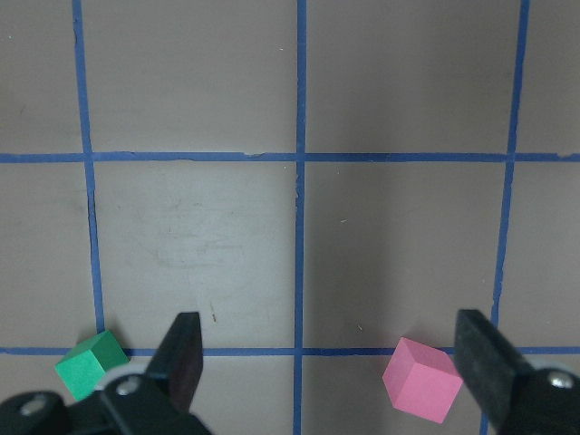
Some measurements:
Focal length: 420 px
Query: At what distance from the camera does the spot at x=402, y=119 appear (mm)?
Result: The spot at x=402, y=119 has a depth from the camera of 472 mm.
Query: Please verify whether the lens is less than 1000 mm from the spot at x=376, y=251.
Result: Yep.
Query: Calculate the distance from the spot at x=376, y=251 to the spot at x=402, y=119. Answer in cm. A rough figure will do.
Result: The spot at x=376, y=251 and the spot at x=402, y=119 are 15 cm apart.
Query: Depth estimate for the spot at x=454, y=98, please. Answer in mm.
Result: The spot at x=454, y=98 is at a depth of 469 mm.
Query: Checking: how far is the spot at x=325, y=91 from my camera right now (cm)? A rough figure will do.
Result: Looking through the camera, the spot at x=325, y=91 is about 47 cm away.
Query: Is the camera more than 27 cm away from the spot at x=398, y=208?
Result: Yep.
